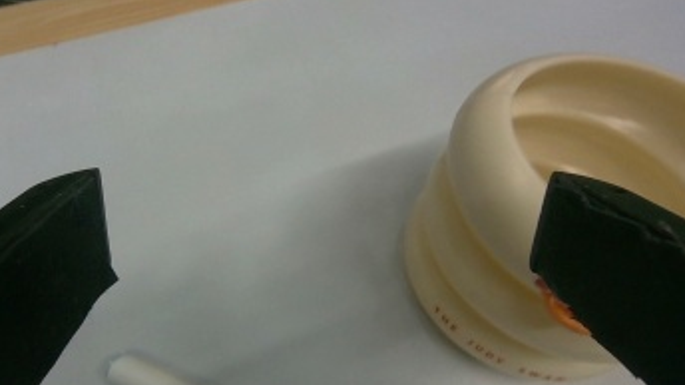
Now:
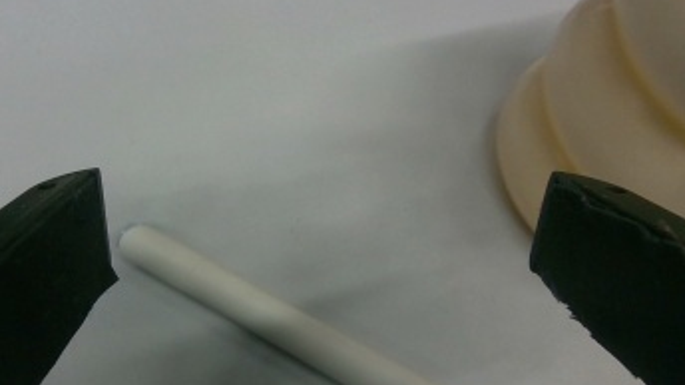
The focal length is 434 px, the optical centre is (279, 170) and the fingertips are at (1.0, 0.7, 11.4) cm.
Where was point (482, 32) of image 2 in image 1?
[391, 154]
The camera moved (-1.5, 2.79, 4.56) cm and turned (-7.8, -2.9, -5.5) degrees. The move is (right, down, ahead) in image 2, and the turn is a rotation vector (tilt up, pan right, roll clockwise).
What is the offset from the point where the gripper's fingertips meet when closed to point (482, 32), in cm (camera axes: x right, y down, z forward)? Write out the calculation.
Match in image 1: (391, 154)
Lens distortion: small
With the camera's turn undone = (391, 154) rotated by (7.8, 2.9, 5.5) degrees = (420, 106)
Parallax in y = 106 - 32 = 74 px
Pixels from centre = 106 - 170 = -64 px
Depth = (focal length * move down - pixels from centre * move ahead) / parallax = (434 * 2.79 - (-64) * 4.56) / 74 = (1210.86 - (-291.84)) / 74 = 1502.7 / 74 = 20.3 cm
Right of the camera = (x - centre x) * depth / focal length = (482 - 279) * 20.3 / 434 = 9.5 cm
Down from the camera = (y - centre y) * depth / focal length = (32 - 170) * 20.3 / 434 = -6.5 cm
Offset = (right, down, depth) - fingertips = (9.5, -6.5, 20.3) - (1.0, 0.7, 11.4) = (8.5, -7.2, 8.9) cm
Would closing now pinch that exact spot? no
